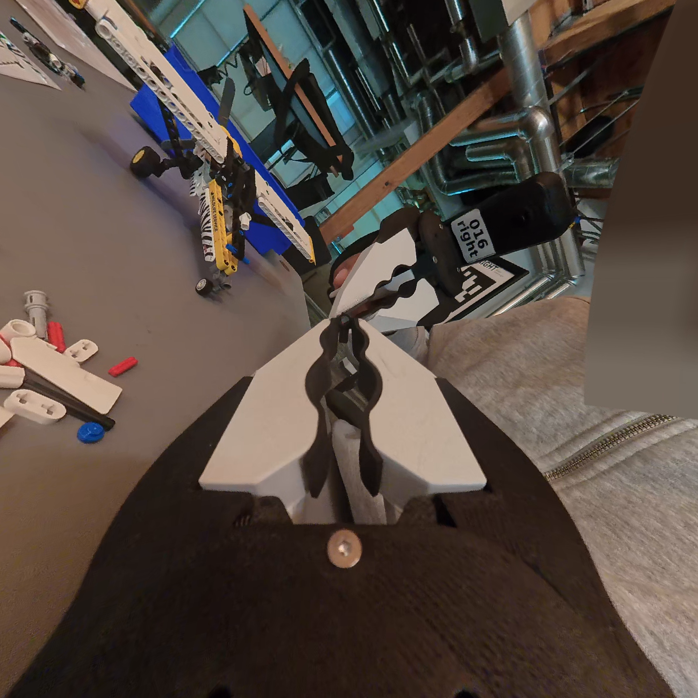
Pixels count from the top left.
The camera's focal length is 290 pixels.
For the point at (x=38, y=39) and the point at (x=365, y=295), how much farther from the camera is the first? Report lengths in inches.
roughly 5.3 in
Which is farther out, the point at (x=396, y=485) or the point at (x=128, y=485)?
the point at (x=128, y=485)
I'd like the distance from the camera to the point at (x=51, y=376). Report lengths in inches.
roughly 4.3 in
